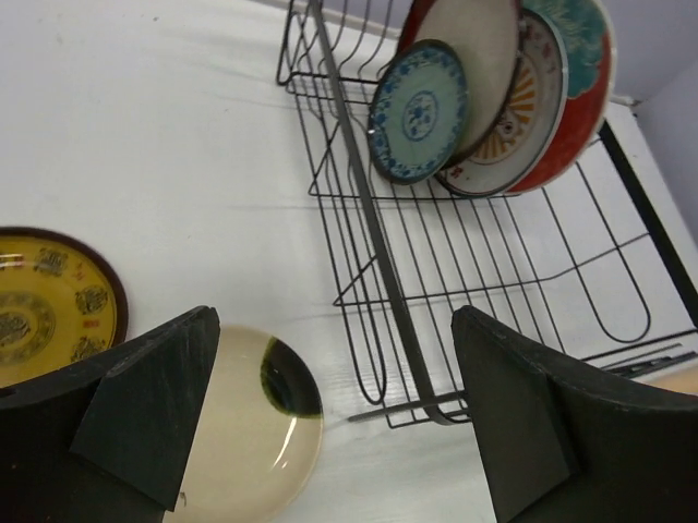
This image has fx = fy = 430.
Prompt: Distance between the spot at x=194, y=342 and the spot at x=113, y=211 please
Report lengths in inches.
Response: 11.6 inches

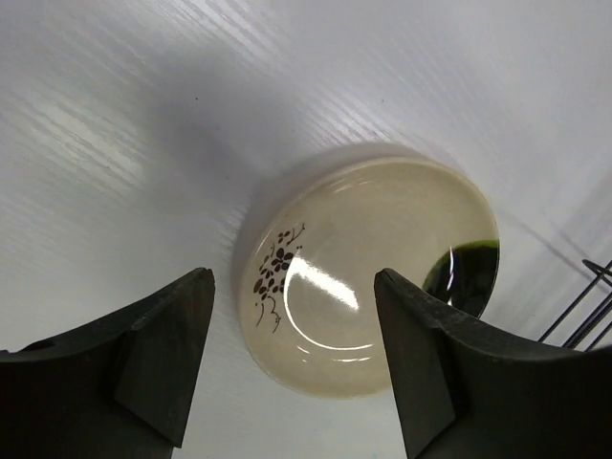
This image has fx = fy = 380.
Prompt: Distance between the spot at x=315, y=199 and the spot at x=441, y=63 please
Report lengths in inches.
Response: 3.5 inches

